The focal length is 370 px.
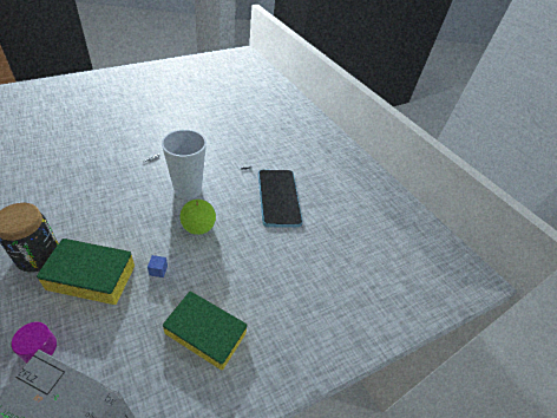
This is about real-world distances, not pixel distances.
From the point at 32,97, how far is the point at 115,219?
48.5 cm

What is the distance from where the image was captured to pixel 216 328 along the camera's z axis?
1.599 feet

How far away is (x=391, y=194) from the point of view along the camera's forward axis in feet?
2.504

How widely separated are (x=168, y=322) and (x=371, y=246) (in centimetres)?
36.9

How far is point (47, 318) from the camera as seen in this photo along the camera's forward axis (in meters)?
0.490

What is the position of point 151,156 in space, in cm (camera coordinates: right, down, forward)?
(-26.6, -10.9, 74.6)

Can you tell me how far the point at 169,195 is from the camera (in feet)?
2.248

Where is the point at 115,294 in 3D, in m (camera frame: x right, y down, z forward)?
(-0.237, 0.124, 0.506)

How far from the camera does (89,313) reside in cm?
50.3

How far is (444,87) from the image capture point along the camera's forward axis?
102.90 inches

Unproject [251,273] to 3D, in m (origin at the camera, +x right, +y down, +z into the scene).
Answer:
(-0.045, 0.105, 0.589)

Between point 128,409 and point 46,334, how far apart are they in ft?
0.643

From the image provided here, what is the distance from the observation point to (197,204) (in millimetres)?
597

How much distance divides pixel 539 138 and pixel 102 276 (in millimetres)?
1610

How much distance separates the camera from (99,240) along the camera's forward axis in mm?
593

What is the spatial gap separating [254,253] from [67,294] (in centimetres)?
29.5

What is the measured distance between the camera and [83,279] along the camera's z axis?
0.498m

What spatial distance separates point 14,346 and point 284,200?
0.479 meters

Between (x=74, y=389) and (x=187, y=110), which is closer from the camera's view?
(x=74, y=389)
